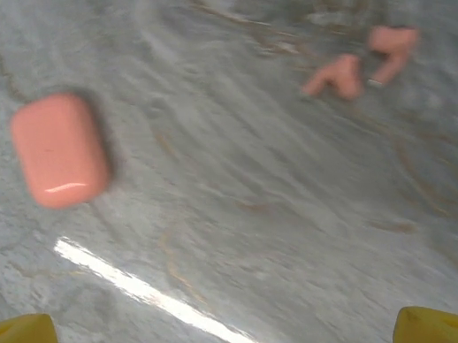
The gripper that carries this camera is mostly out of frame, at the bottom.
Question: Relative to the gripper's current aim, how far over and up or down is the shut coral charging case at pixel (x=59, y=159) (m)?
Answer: left 0.087 meters, then up 0.011 meters

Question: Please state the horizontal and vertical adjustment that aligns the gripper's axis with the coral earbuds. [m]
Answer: right 0.059 meters, then up 0.051 meters

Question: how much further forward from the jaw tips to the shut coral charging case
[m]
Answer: about 0.103 meters

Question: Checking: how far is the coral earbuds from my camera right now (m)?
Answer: about 0.177 meters

